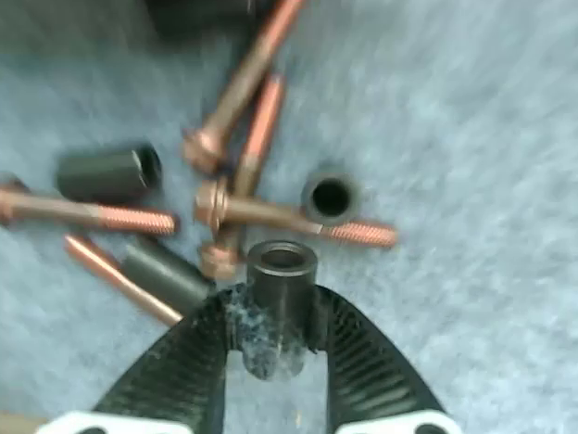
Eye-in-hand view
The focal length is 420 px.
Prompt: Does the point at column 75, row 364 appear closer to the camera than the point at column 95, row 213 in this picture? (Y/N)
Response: N

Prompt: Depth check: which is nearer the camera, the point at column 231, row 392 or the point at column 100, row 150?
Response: the point at column 100, row 150

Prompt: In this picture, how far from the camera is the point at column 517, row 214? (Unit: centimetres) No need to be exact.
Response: approx. 15 cm

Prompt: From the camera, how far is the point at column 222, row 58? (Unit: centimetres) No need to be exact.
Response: approx. 15 cm

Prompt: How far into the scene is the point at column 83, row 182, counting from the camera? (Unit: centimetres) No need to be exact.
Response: approx. 16 cm

